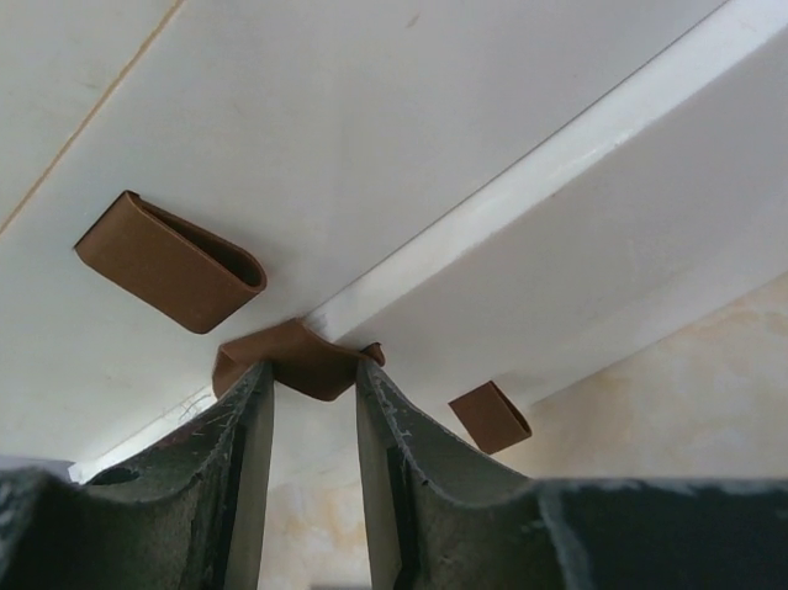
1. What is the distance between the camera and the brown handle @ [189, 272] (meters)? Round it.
0.11 m.
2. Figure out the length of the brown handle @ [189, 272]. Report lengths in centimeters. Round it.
3 cm.
